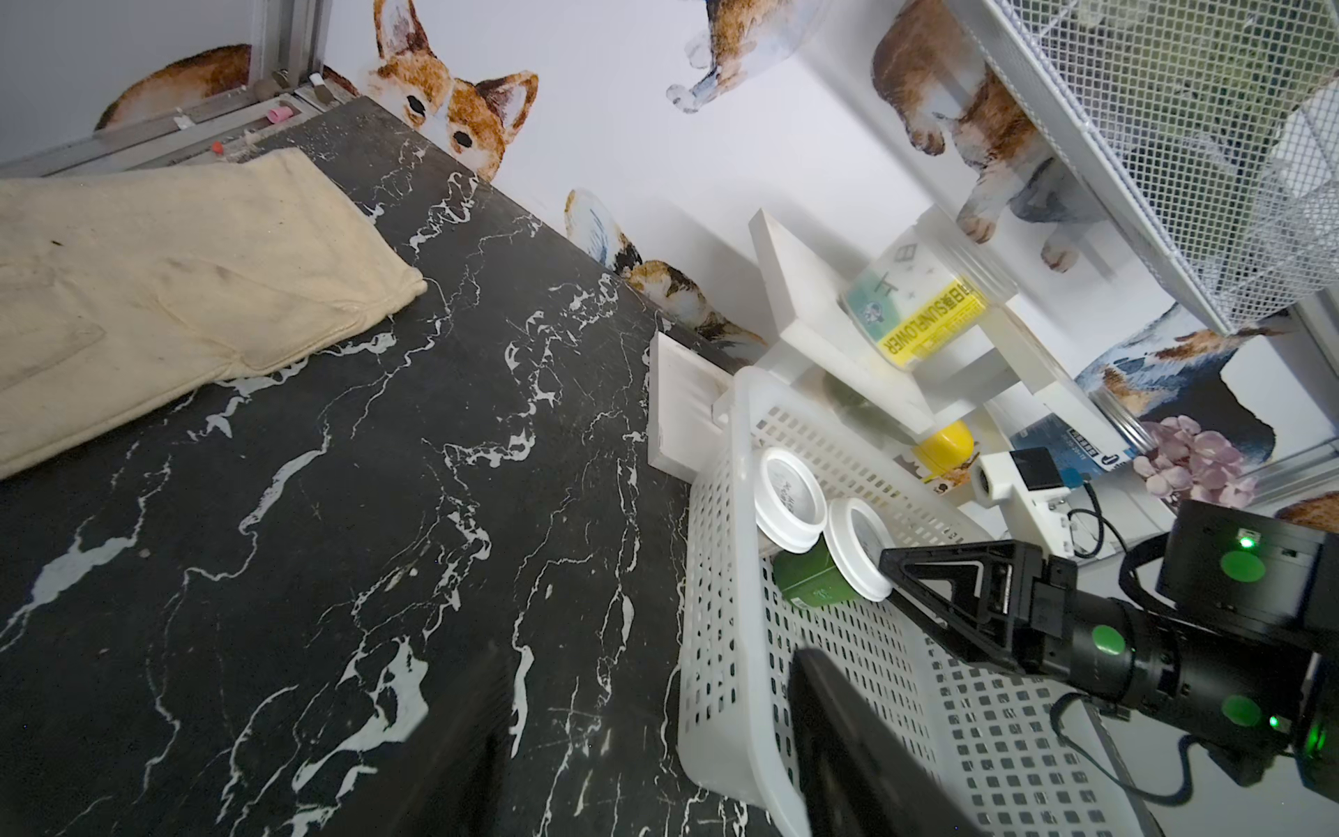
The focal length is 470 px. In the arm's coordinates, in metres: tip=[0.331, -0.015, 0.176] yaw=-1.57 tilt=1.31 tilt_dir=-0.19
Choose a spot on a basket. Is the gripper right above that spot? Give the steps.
Basket: pixel (964, 716)
Spot straight below the gripper: (419, 791)
Gap right in the picture ≈ 0.421 m
Gap up in the picture ≈ 0.077 m
Picture right, in the arm's axes = (cos(yaw), sin(yaw)) = (cos(-1.57), sin(-1.57)) = (0.001, -1.000)
Picture up, in the arm's axes = (-sin(yaw), cos(yaw)) = (1.000, 0.001)
Move = gap right × picture right + gap up × picture up = 0.421 × (0.001, -1.000) + 0.077 × (1.000, 0.001) = (0.077, -0.421) m
New position = tip + move = (0.331, -0.015) + (0.077, -0.421) = (0.408, -0.436) m
Distance to move = √(0.077² + (-0.421)²) = 0.428 m
Lined up (within 0.02 m)? 0.428 ≥ 0.02, so no
